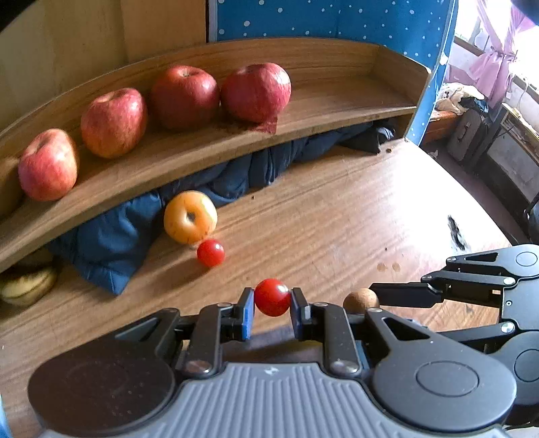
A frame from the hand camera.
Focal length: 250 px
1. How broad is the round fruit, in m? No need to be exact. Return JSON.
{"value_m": 0.05}
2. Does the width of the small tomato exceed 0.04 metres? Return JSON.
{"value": false}
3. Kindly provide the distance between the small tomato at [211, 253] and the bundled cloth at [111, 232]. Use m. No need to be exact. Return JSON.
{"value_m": 0.09}
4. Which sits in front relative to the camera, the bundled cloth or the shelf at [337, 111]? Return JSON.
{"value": "bundled cloth"}
